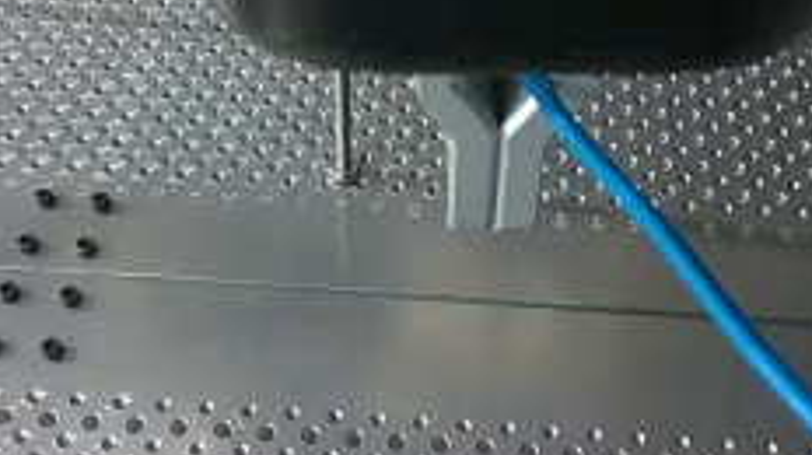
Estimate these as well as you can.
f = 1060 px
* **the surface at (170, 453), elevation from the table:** 0 millimetres
